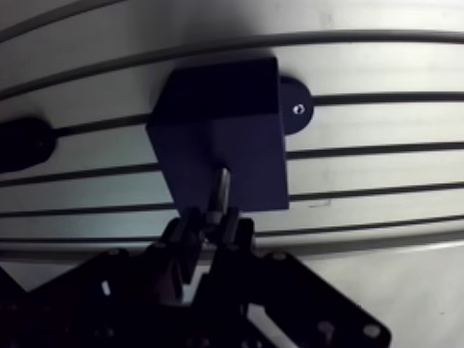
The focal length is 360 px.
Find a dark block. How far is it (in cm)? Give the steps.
Position in the image: (214, 128)
Endpoints: (152, 144), (283, 133)
Size in pixels = √((283 − 152)² + (144 − 133)²) = 131 px
Real size ≈ 7.4 cm
Depth = focal length × real size ÷ size in pixels = 360 × 7.4 ÷ 131 = 20.3 cm
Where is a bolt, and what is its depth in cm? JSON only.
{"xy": [299, 108], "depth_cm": 25.0}
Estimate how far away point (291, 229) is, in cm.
36.7
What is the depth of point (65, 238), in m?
0.380
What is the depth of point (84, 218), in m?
0.349
